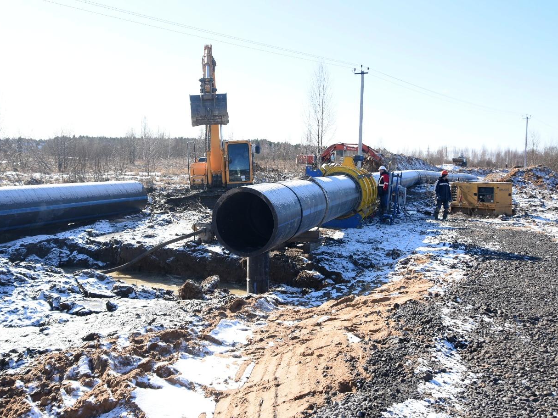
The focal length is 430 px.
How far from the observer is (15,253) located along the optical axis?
348 inches

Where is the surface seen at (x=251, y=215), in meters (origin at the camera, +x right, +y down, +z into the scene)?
(-0.45, 0.11, 7.16)

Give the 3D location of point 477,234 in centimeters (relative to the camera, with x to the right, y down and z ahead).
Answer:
(476, 62, 1057)

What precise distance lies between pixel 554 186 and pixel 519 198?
6.29 m

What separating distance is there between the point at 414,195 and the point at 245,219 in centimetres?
1512

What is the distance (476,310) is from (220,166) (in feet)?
36.6

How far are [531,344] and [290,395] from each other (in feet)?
8.28

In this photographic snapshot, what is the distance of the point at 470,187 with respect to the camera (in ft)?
47.6

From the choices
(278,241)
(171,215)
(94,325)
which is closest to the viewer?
(94,325)

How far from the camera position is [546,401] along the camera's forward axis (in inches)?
128

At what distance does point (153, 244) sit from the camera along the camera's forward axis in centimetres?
949

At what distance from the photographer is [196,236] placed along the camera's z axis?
955cm

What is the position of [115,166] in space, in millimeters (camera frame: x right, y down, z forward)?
(-11582, -3021, 30135)

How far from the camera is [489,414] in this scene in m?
3.07

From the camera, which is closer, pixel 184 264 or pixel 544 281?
pixel 544 281

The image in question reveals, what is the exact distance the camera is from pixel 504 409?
3.13m

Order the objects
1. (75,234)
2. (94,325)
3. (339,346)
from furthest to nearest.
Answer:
(75,234), (94,325), (339,346)

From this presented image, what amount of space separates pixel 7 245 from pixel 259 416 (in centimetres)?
847

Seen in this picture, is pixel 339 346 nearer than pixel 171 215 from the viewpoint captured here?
Yes

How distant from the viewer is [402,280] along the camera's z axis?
689 cm

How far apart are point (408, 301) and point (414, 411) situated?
244 cm

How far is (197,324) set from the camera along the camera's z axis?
15.5 feet

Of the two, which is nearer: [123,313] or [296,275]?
[123,313]
